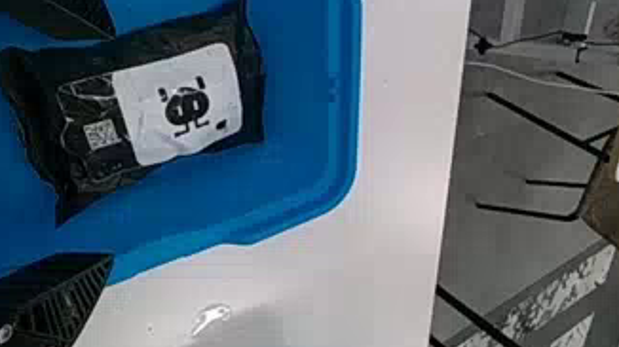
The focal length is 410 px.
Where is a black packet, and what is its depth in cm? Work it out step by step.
Pixel: (135, 101)
Edge pixels: (21, 141), (259, 49)
Size in the image = sqrt((259 - 21)^2 + (141 - 49)^2) = 255 px
Real size: about 13.7 cm
Depth = focal length * real size / size in the image = 410 * 13.7 / 255 = 22.0 cm
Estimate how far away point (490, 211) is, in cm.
201.6
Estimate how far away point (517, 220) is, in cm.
216.9
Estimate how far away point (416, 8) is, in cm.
32.3
